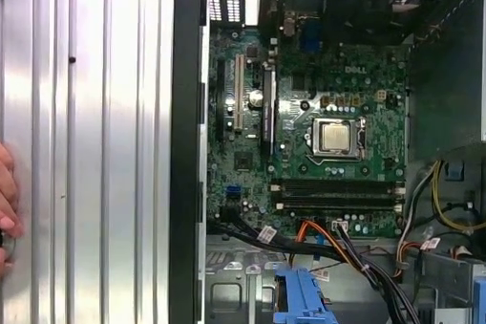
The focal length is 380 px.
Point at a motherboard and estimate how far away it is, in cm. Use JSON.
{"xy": [306, 119], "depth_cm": 45.4}
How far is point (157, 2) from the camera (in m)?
0.455
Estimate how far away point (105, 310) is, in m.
0.453
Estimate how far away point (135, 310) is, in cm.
45.4
